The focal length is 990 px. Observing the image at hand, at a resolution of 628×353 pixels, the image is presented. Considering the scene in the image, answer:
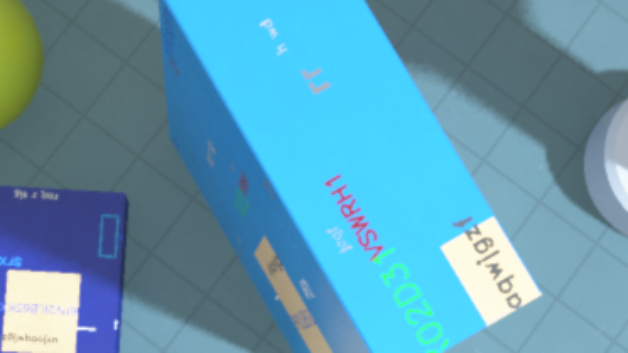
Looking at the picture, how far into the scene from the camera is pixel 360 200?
332 mm

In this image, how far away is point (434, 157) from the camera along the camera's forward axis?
13.31 inches

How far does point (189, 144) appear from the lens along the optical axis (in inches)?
18.81

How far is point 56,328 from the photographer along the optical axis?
48.8 cm

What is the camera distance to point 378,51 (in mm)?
343

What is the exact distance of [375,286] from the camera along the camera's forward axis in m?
0.327

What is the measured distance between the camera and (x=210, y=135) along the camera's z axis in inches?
15.83

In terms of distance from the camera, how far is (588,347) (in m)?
0.554

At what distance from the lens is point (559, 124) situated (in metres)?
0.576
